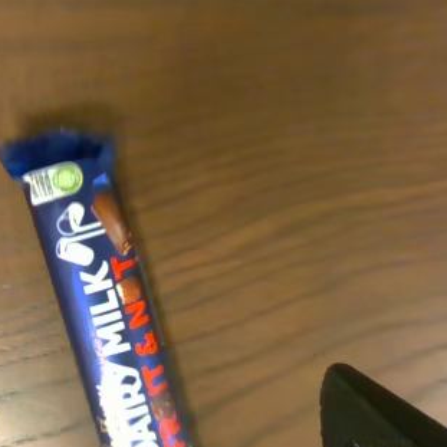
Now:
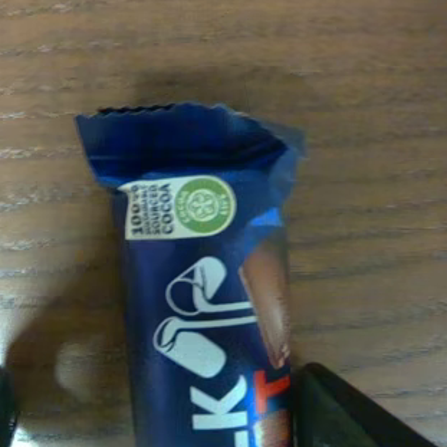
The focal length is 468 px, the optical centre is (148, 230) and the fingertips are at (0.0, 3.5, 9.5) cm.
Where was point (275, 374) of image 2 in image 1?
[123, 258]
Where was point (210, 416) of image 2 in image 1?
[92, 285]
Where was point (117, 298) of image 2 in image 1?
[39, 245]
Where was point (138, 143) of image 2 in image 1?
[29, 156]
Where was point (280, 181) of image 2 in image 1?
[104, 161]
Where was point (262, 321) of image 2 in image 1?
[109, 231]
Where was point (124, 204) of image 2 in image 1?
[28, 188]
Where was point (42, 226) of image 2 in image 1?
out of view
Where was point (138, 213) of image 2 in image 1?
[35, 189]
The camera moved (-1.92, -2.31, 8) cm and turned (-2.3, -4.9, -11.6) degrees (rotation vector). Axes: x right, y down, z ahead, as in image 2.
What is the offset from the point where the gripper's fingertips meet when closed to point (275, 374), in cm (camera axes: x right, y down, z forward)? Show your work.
Match in image 1: (123, 258)
Lens distortion: small
Without the rotation = (123, 258) rotated by (2.3, 4.9, 11.6) degrees = (160, 238)
Shift in y = 238 - 374 = -136 px
Pixels from centre = 238 - 230 = 8 px
Depth = (focal length * move down - pixels from centre * move ahead) / shift = (468 * (-2.31) - 8 * 8) / (-136) = (-1081.08 - 64) / (-136) = -1145.08 / (-136) = 8.4 cm
Right of the camera = (x - centre x) * depth / focal length = (275 - 148) * 8.4 / 468 = 2.3 cm
Down from the camera = (y - centre y) * depth / focal length = (374 - 230) * 8.4 / 468 = 2.6 cm
Offset = (right, down, depth) - fingertips = (2.3, 2.6, 8.4) - (0.0, 3.5, 9.5) = (2.3, -0.9, -1.1) cm
Is that point where the fingertips would close? maybe
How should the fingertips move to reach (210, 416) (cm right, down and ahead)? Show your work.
Match in image 1: (92, 285)
Lens distortion: small
Without the rotation = (92, 285) rotated by (2.3, 4.9, 11.6) degrees = (124, 258)
Shift in y = 258 - 416 = -158 px
Pixels from centre = 258 - 230 = 28 px
Depth = (focal length * move down - pixels from centre * move ahead) / shift = (468 * (-2.31) - 28 * 8) / (-158) = (-1081.08 - 224) / (-158) = -1305.08 / (-158) = 8.3 cm
Right of the camera = (x - centre x) * depth / focal length = (210 - 148) * 8.3 / 468 = 1.1 cm
Down from the camera = (y - centre y) * depth / focal length = (416 - 230) * 8.3 / 468 = 3.3 cm
Offset = (right, down, depth) - fingertips = (1.1, 3.3, 8.3) - (0.0, 3.5, 9.5) = (1.1, -0.2, -1.2) cm
Is that point where the fingertips would close? yes
